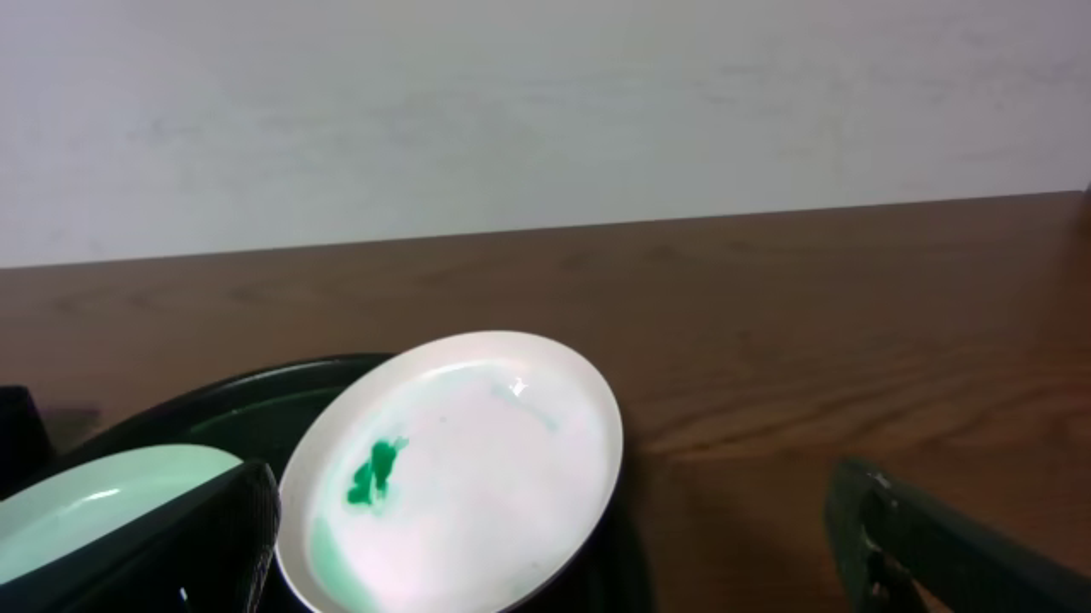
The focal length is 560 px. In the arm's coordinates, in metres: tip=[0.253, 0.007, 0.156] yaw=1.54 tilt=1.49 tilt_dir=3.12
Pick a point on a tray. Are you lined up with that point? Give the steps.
Tray: pixel (258, 390)
Where the gripper would land if it went straight down: below the image
Error right in the image ≈ -0.216 m
Error up in the image ≈ 0.236 m
Image right, in the arm's axes = (cos(yaw), sin(yaw)) = (cos(1.54), sin(1.54)) = (0.031, 1.000)
Image up, in the arm's axes = (-sin(yaw), cos(yaw)) = (-1.000, 0.031)
Move = error right × image right + error up × image up = -0.216 × (0.031, 1.000) + 0.236 × (-1.000, 0.031) = (-0.243, -0.209) m
Goal = tip + move = (0.253, 0.007) + (-0.243, -0.209) = (0.010, -0.202) m
Distance to move = √((-0.243)² + (-0.209)²) = 0.321 m
Lined up (within 0.02 m)? 0.321 ≥ 0.02, so no
